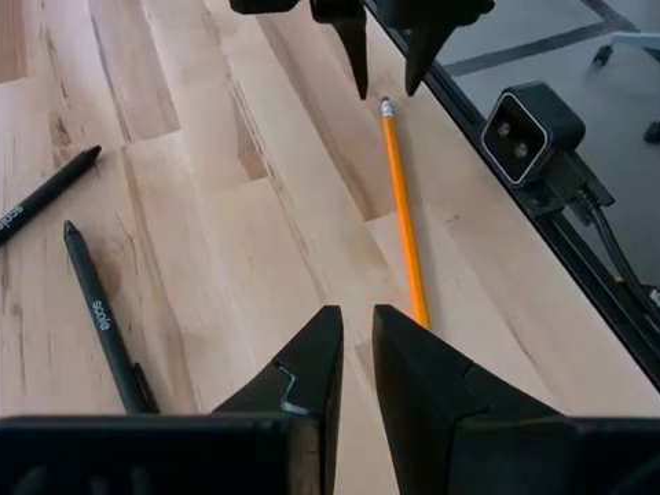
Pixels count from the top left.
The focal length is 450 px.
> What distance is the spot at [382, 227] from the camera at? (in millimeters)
273 mm
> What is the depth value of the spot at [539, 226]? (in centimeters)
27.2 cm
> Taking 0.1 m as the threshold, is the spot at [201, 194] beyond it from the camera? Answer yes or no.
yes
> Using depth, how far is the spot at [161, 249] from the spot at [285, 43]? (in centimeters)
20.5 cm
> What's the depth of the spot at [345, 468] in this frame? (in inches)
8.1 in
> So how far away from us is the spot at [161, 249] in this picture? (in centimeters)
26.4 cm
